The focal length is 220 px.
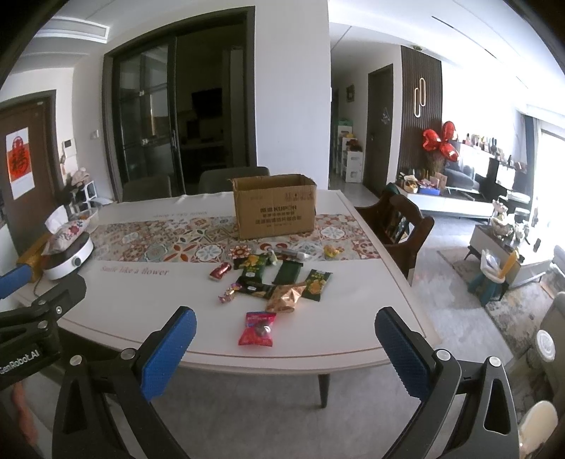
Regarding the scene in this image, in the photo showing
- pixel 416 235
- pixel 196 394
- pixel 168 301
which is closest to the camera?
pixel 168 301

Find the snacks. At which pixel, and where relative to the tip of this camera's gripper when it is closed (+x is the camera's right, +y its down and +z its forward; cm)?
(279, 279), offset (-1.5, 4.2, 34.3)

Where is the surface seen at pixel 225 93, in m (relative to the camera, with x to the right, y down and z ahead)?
(-0.531, -1.327, 1.538)

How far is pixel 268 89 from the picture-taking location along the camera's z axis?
1.358 meters

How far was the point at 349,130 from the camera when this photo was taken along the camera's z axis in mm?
3831

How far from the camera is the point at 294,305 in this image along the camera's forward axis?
38.2 centimetres

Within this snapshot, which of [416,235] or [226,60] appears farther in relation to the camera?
[226,60]

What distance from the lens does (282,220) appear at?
62.0 centimetres

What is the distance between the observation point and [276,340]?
1.125 feet

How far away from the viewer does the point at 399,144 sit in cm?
225.9

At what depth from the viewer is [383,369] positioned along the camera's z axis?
2.925 feet

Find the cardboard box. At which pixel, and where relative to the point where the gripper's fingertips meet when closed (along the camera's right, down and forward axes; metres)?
(274, 206), offset (-0.031, -0.136, 0.462)

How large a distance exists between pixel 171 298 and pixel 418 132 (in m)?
3.006

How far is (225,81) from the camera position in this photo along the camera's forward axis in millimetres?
1471

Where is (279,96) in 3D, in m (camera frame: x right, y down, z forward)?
(-0.052, -1.121, 1.393)

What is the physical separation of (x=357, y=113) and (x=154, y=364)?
4443 millimetres

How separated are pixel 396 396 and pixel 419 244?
0.739m

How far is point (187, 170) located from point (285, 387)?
196.0cm

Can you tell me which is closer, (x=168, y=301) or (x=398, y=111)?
(x=168, y=301)
